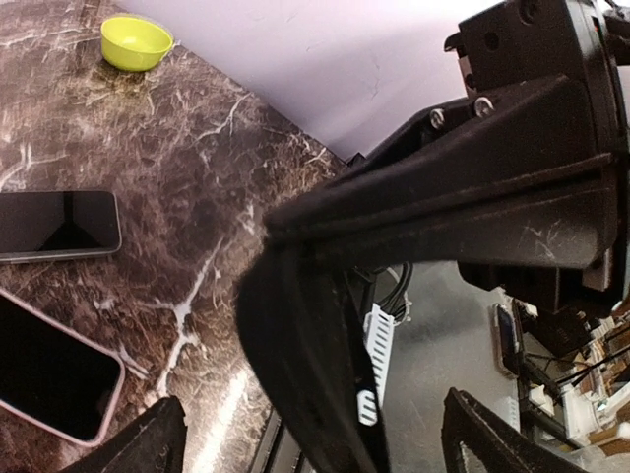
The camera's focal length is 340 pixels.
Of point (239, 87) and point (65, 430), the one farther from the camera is point (239, 87).
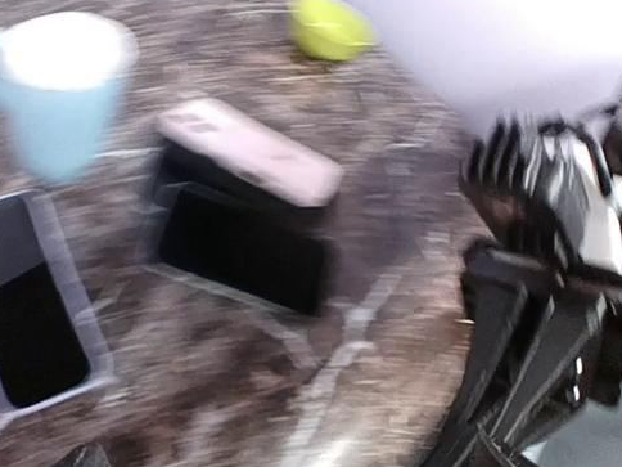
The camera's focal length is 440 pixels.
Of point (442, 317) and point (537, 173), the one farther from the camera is point (442, 317).
